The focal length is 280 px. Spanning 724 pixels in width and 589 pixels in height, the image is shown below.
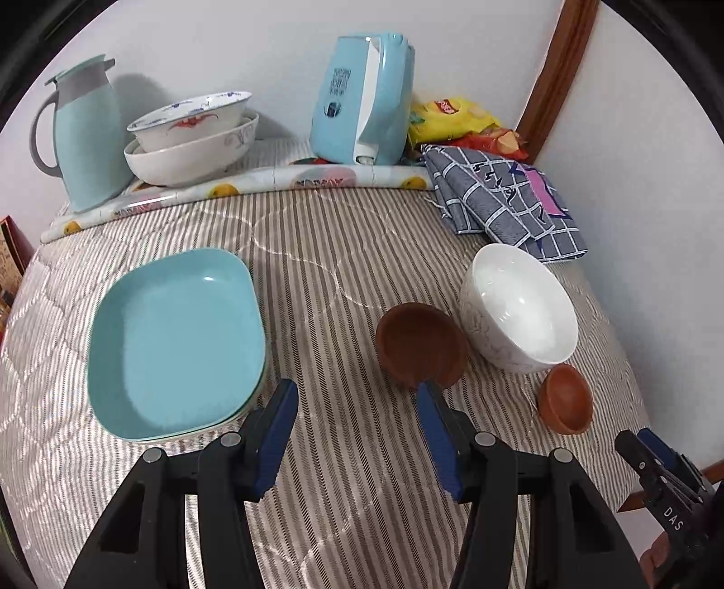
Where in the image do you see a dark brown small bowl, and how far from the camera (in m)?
(421, 347), 0.211 m

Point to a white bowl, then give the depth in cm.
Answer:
[521, 308], 24.2 cm

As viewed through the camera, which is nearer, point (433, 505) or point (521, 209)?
point (433, 505)

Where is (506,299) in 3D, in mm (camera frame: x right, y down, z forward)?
(145, -15, 245)

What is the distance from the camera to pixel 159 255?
230 millimetres

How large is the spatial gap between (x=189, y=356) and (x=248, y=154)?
33.2cm

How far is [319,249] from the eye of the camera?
0.266 m

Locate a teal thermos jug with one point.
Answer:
(86, 132)

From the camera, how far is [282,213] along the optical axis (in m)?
0.287

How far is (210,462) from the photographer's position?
2.42 inches

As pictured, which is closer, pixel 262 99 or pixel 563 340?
pixel 563 340

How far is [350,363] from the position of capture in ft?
0.687

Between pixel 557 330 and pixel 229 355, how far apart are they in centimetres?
27.9

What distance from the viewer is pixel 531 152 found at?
0.490 m

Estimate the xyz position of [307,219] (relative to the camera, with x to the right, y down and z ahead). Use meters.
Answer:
(-0.055, -0.103, 0.288)

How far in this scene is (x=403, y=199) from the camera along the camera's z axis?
34.1cm

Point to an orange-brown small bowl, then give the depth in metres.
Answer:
(566, 399), 0.209 metres

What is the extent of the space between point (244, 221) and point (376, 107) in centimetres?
19.1

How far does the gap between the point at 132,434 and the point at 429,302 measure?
265 millimetres

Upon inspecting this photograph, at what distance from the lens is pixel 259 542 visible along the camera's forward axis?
12.6cm

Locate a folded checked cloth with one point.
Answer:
[502,195]

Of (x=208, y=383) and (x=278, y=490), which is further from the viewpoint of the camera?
(x=208, y=383)

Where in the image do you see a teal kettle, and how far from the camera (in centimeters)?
(364, 100), 26.5 centimeters
